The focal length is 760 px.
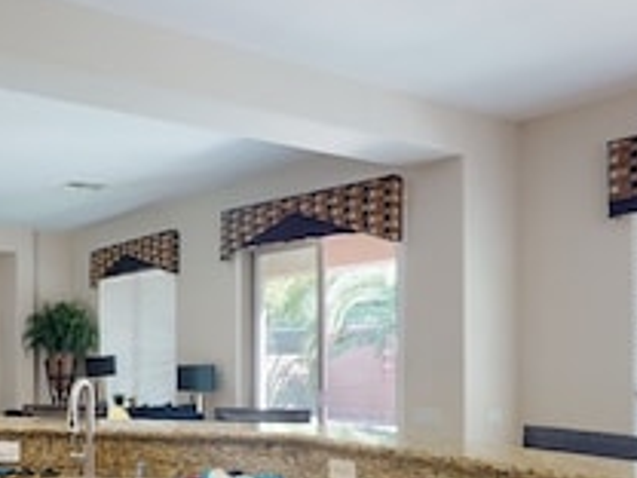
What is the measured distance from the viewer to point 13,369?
9.06m

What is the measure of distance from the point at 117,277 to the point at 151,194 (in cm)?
169

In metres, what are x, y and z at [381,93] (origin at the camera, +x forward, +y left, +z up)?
(4.71, -0.29, 0.80)

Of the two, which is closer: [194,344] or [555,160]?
[555,160]

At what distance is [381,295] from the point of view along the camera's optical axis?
615 centimetres

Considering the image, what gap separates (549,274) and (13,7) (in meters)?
3.65

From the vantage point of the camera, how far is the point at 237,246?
22.6ft

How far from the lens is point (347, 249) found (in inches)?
252

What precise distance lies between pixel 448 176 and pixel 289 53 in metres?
1.63

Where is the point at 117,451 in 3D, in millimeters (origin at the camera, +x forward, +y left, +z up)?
(2783, 779, -822)

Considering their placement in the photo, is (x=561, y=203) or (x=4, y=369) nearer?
(x=561, y=203)

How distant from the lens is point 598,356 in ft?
16.5

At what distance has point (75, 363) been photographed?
874 cm

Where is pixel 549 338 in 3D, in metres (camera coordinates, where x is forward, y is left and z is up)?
(5.23, -1.37, -0.66)

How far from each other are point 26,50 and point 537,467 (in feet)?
8.00

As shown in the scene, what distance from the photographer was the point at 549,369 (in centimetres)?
519

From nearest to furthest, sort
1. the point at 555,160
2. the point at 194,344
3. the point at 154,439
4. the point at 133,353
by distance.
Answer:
the point at 154,439 → the point at 555,160 → the point at 194,344 → the point at 133,353

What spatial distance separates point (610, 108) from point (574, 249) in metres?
0.84

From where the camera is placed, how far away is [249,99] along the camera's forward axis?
12.9 ft

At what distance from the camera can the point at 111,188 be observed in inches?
281

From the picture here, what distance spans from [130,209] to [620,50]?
17.4ft

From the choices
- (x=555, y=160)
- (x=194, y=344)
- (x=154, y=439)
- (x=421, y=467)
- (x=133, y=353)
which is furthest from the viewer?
(x=133, y=353)

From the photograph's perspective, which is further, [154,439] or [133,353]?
[133,353]
